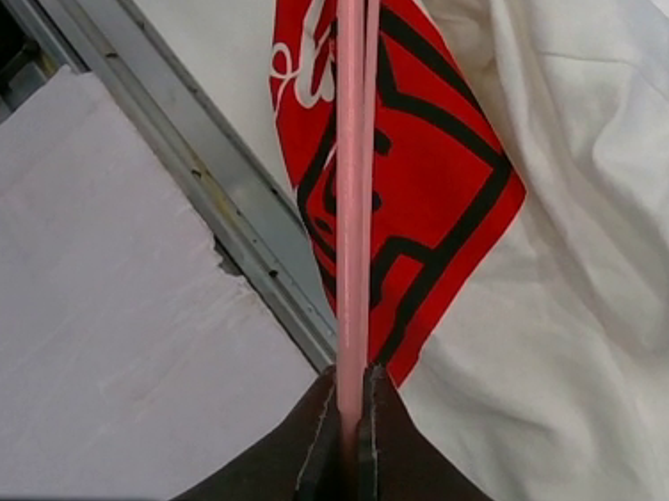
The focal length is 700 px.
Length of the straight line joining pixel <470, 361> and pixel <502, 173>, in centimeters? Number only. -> 7.7
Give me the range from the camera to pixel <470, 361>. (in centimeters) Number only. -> 28.0
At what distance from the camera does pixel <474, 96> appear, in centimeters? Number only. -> 27.1
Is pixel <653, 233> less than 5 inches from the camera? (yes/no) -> no
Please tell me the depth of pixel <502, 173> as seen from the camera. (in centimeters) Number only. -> 26.5
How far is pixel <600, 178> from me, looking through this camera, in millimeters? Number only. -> 227
